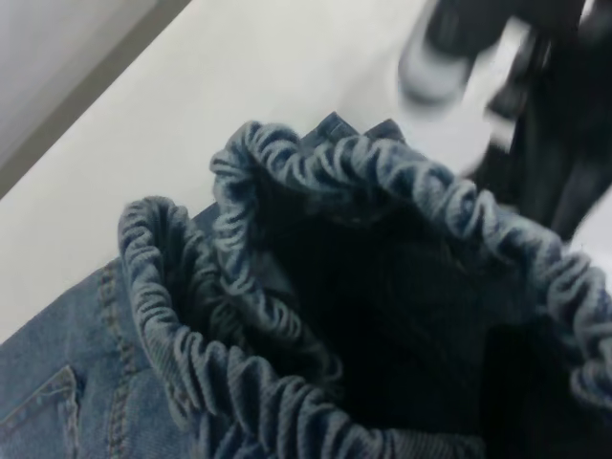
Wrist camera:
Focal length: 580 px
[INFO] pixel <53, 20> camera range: 428 mm
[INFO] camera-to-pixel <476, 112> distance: 443 mm
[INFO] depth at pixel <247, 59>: 437 mm
